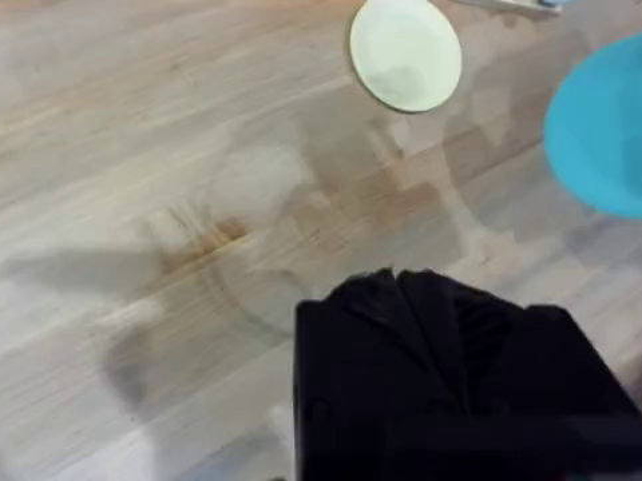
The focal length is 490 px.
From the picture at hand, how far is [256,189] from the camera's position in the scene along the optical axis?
1.308 feet

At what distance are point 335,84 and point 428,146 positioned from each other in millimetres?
105

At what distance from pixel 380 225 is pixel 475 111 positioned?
0.157 m

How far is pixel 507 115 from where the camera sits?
1.646 feet

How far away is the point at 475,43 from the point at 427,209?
7.13 inches

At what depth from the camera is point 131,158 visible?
366mm

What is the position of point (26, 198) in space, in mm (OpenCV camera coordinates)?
(-212, -30, 336)

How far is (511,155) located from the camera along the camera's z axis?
49.7cm

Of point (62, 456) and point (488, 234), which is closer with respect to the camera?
point (62, 456)

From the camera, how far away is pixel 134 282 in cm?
35.6

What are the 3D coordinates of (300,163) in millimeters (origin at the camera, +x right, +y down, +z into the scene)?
(-18, -65, 415)

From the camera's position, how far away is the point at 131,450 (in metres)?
0.343

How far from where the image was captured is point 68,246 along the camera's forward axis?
0.343m

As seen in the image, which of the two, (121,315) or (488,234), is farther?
(488,234)

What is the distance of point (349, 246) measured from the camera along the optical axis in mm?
423

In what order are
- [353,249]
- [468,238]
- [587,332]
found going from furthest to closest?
[587,332] > [468,238] > [353,249]

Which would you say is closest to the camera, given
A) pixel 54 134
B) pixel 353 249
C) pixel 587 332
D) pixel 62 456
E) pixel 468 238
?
pixel 62 456

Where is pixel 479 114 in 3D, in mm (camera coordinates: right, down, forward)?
(154, -123, 489)

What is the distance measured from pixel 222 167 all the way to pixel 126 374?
0.175m

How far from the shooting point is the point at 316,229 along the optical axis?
16.28 inches

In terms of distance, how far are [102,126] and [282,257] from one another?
17.3cm

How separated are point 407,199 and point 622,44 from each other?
0.192 metres

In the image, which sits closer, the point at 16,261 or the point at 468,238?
the point at 16,261
